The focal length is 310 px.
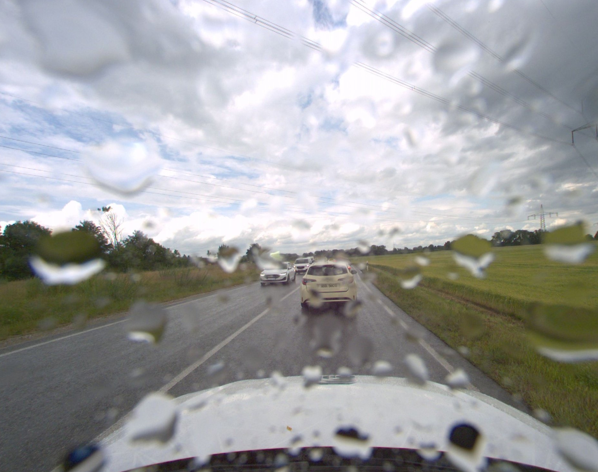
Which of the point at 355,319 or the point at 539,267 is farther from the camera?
the point at 539,267

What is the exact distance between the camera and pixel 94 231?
3312 inches

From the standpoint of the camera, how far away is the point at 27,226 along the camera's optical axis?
209ft

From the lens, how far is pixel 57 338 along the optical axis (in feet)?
22.0

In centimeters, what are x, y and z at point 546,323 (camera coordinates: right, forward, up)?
(720, 827, -248)

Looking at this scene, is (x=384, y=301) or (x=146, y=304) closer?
(x=384, y=301)

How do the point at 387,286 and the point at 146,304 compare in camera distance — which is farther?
the point at 387,286

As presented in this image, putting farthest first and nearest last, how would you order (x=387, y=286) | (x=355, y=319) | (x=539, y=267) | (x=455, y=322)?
1. (x=539, y=267)
2. (x=387, y=286)
3. (x=355, y=319)
4. (x=455, y=322)

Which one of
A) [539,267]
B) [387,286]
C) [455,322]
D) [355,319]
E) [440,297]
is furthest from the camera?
[539,267]

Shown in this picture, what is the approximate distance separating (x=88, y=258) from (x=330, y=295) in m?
82.4

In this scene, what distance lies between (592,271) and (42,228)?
281 feet

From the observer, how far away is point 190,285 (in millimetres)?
18905

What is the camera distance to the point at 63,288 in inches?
711

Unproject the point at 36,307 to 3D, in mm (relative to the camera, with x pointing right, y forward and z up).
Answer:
(-9882, 12603, -2717)

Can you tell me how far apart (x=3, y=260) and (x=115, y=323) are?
62251 mm

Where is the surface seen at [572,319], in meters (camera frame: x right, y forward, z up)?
(7.06, 7.30, -2.12)

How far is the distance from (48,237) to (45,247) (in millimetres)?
2712

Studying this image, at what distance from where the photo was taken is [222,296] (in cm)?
1381

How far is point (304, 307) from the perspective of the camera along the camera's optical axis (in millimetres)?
9324

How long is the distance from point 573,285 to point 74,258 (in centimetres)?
7701

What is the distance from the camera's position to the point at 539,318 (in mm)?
8542

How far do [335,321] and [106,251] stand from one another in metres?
90.3

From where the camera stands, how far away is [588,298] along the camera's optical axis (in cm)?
974
